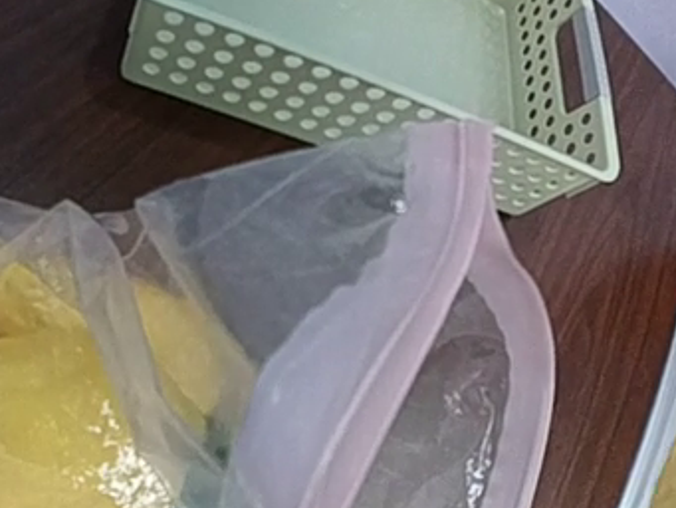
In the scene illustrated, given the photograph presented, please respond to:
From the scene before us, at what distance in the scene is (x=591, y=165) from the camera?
38.1 cm

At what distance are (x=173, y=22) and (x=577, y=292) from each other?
12.66 inches

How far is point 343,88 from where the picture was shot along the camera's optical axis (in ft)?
1.035

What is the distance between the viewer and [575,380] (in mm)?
422

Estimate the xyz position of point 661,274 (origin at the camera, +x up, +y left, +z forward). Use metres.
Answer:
(-0.021, -0.263, 0.503)

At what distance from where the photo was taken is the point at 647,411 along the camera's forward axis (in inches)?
17.63

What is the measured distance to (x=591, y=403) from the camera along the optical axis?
16.66 inches

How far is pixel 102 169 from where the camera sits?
0.317 m

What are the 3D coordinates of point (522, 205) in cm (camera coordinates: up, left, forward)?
(3.0, -11.8, 41.5)

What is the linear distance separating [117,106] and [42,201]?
68mm

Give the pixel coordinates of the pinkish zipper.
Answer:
(427, 276)

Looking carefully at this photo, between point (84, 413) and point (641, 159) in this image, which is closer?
point (84, 413)

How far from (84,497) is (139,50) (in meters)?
0.216

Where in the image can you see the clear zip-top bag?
[318,276]

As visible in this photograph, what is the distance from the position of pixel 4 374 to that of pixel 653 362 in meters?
0.445

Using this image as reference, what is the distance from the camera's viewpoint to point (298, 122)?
354 millimetres

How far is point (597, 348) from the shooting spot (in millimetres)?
441

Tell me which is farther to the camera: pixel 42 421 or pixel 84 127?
pixel 84 127

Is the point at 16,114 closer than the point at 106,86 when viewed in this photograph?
Yes
